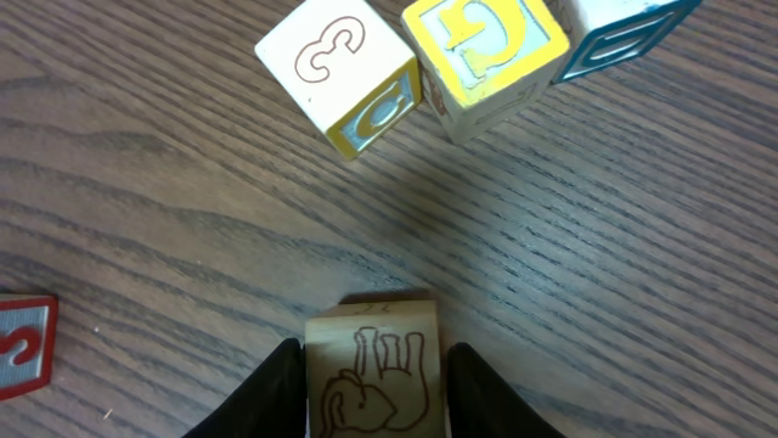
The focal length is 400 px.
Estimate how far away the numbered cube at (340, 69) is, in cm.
9.5
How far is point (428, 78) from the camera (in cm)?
10.2
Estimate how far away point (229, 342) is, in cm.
12.2
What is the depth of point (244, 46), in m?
0.132
